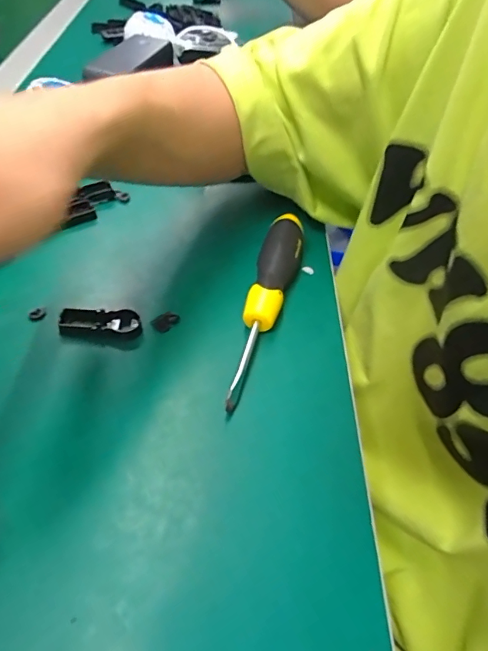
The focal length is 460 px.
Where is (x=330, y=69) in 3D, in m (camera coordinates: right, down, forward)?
(0.055, -0.165, 0.293)

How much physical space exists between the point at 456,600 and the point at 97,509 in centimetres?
25.6

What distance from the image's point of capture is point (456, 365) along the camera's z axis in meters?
0.27

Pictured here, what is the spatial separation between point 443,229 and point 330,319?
102 millimetres

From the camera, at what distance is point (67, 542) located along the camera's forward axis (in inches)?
9.09

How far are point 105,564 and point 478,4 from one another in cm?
33.8

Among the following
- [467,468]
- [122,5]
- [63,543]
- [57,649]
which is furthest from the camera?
[122,5]

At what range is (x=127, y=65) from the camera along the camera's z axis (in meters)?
0.50

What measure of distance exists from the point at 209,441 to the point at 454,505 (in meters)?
0.17

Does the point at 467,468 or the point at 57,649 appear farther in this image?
the point at 467,468

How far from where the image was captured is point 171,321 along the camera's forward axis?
324 mm

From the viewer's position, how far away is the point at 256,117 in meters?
0.32

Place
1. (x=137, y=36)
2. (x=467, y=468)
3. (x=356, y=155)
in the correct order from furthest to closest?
(x=137, y=36) > (x=356, y=155) > (x=467, y=468)

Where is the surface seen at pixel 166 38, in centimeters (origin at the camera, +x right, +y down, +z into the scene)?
(-9.5, -34.9, 55.5)

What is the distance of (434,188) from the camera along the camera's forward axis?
27.0cm

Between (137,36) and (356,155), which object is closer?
(356,155)

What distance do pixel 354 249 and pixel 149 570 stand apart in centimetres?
25.8

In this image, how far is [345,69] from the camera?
0.29 m

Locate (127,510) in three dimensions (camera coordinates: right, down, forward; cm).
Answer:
(-6.3, 10.0, 24.6)

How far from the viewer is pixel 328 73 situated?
29.5cm

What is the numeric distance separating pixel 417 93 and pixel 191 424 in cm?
24.1

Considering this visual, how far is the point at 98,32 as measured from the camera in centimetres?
66.0
